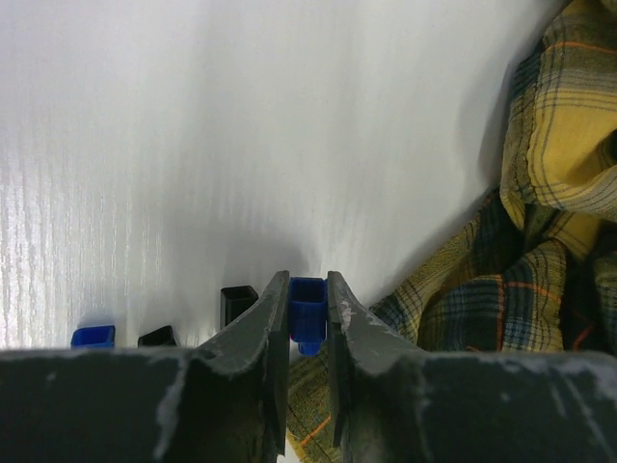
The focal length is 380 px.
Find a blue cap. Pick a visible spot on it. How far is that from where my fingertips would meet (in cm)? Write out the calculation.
Where the fingertips would meet: pixel (308, 279), depth ≈ 14.9 cm
Blue cap: pixel (308, 308), depth ≈ 13.1 cm
Forward = object depth - fingertip depth = 13.1 - 14.9 = -1.8 cm
Right of the fingertips ≈ 0.0 cm
Down from the fingertips ≈ 0.8 cm
Straight-line distance = sqrt(forward^2 + right^2 + down^2) = sqrt((-1.8)^2 + 0.0^2 + 0.8^2) = 2.0 cm
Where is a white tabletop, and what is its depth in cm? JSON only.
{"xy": [193, 145], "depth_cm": 12.7}
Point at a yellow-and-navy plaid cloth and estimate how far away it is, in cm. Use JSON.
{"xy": [569, 145], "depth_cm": 14.5}
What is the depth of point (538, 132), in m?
0.15
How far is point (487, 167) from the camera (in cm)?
18.6
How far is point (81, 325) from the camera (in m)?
0.12
